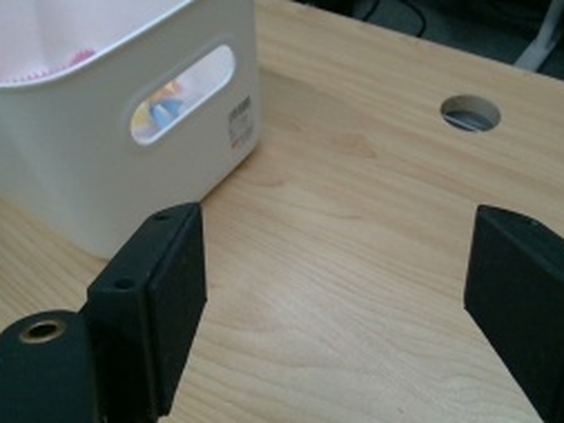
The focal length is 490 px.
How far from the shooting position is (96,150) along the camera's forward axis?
0.814 ft

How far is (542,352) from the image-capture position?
0.07 meters

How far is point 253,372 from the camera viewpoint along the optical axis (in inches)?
10.69

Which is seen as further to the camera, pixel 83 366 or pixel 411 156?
pixel 411 156

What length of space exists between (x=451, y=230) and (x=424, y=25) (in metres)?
1.59

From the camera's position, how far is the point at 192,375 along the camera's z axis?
27.3 cm

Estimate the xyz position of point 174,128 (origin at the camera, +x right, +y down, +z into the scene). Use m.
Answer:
(-0.061, -0.048, 0.283)

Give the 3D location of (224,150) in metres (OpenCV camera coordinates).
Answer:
(-0.039, -0.042, 0.337)

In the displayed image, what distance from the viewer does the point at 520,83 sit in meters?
0.43

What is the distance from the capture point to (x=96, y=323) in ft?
0.23

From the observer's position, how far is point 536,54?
1497mm

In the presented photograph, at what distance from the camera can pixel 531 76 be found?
43.6 centimetres

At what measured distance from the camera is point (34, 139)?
0.765ft

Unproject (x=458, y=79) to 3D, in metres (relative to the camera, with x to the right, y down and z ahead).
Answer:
(0.161, -0.121, 0.439)

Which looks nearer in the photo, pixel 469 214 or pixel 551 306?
pixel 551 306

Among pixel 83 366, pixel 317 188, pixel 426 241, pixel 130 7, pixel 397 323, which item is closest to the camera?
pixel 83 366

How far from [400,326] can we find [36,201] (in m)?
0.24

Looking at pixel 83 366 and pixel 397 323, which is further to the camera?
pixel 397 323

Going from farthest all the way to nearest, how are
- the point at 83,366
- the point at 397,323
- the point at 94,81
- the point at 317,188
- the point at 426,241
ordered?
the point at 317,188 → the point at 426,241 → the point at 397,323 → the point at 94,81 → the point at 83,366

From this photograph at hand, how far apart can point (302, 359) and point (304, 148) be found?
7.00 inches

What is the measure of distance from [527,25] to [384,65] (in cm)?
152.7

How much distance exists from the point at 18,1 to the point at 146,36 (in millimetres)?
270

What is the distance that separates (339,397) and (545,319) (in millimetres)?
205
